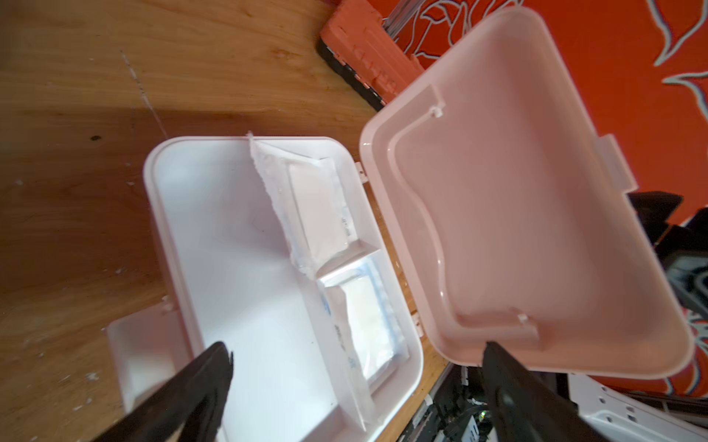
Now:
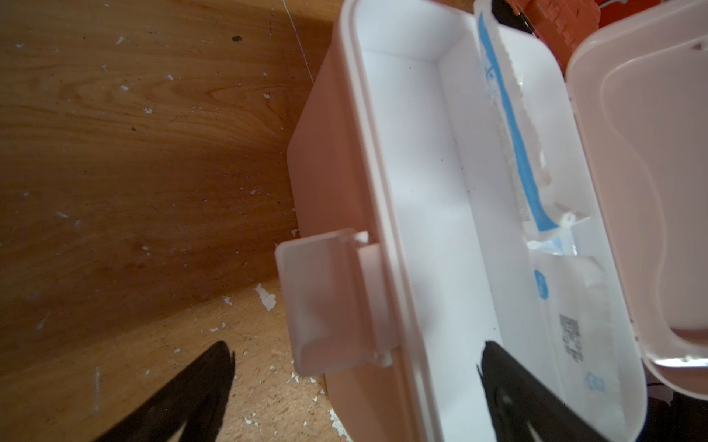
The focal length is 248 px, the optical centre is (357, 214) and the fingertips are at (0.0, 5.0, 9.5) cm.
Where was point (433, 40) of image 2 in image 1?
[239, 154]
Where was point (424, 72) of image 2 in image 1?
[243, 171]
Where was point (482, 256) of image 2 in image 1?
[300, 292]
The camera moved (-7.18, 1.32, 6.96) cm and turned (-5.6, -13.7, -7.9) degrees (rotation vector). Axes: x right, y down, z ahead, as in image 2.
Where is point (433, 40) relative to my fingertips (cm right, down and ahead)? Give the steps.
Match in image 1: (239, 154)
Lens distortion: small
Without the rotation = (239, 154) rotated by (5.6, 13.7, 7.9) degrees = (313, 122)
Shift in x = 313 - 433 = -120 px
Pixels from centre = 313 - 357 = -44 px
Depth = (focal length * move right - pixels from centre * move ahead) / shift = (248 * (-7.18) - (-44) * 6.96) / (-120) = (-1780.64 - (-306.24)) / (-120) = -1474.4 / (-120) = 12.3 cm
Right of the camera ~ 3.7 cm
Down from the camera ~ -8.1 cm
Offset = (right, down, depth) - fingertips = (3.7, -8.1, 12.3) - (0.0, 5.0, 9.5) = (3.7, -13.1, 2.8) cm
Between the fingers? no
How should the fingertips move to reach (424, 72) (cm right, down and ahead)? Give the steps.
Match in image 1: (243, 171)
Lens distortion: small
Without the rotation = (243, 171) rotated by (5.6, 13.7, 7.9) degrees = (315, 139)
Shift in x = 315 - 424 = -109 px
Pixels from centre = 315 - 357 = -42 px
Depth = (focal length * move right - pixels from centre * move ahead) / shift = (248 * (-7.18) - (-42) * 6.96) / (-109) = (-1780.64 - (-292.32)) / (-109) = -1488.32 / (-109) = 13.7 cm
Right of the camera ~ 3.7 cm
Down from the camera ~ -7.3 cm
Offset = (right, down, depth) - fingertips = (3.7, -7.3, 13.7) - (0.0, 5.0, 9.5) = (3.7, -12.3, 4.2) cm
Between the fingers? no
